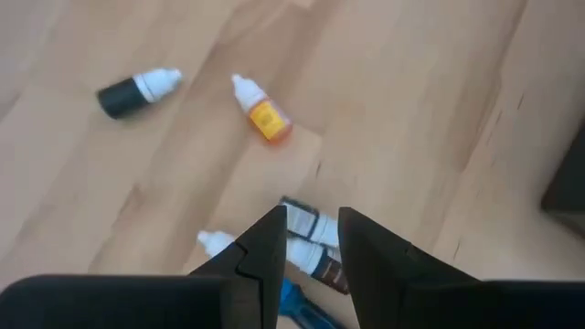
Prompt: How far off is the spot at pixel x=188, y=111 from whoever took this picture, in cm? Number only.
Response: 19.1

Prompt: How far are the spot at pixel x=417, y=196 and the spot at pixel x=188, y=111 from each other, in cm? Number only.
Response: 15.6

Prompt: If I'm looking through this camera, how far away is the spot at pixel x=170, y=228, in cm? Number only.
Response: 18.0

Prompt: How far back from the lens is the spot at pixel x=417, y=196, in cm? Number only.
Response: 19.0

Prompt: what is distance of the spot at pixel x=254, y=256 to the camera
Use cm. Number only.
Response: 6.7

